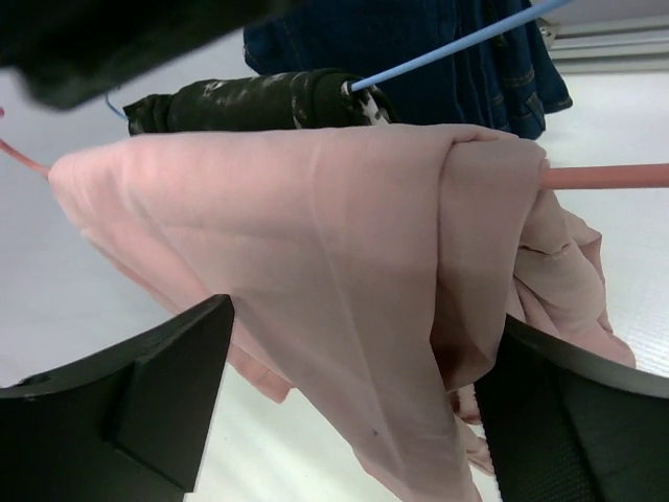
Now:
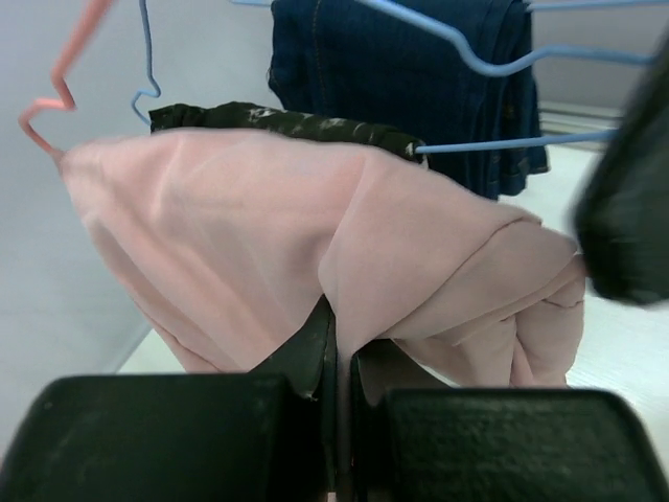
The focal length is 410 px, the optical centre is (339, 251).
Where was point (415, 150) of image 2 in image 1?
[351, 87]
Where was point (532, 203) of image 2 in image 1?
[564, 147]
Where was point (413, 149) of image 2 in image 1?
[348, 87]
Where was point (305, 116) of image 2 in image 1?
[252, 79]
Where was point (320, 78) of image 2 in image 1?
[292, 43]
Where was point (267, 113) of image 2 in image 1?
[219, 84]
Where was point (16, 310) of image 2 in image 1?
[60, 316]
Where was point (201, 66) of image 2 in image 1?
[200, 60]
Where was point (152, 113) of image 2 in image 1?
[126, 109]
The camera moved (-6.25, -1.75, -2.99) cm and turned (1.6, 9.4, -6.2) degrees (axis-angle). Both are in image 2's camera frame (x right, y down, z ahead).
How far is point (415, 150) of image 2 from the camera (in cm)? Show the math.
Same point in image 1: (351, 87)
Lens distortion: small
Without the rotation = (351, 87) rotated by (-1.6, -9.4, 6.2) degrees = (301, 98)
Parallax in x = 301 - 415 = -114 px
Pixels from centre = 301 - 339 = -38 px
Depth = (focal length · move right - pixels from centre · move ahead) / parallax = (410 · (-6.25) - (-38) · (-2.99)) / (-114) = (-2562.5 - 113.62) / (-114) = -2676.12 / (-114) = 23.5 cm
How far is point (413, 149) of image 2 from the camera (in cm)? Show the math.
Same point in image 1: (348, 87)
Lens distortion: small
Without the rotation = (348, 87) rotated by (-1.6, -9.4, 6.2) degrees = (298, 97)
Parallax in x = 298 - 413 = -115 px
Pixels from centre = 298 - 339 = -41 px
Depth = (focal length · move right - pixels from centre · move ahead) / parallax = (410 · (-6.25) - (-41) · (-2.99)) / (-115) = (-2562.5 - 122.59) / (-115) = -2685.09 / (-115) = 23.3 cm
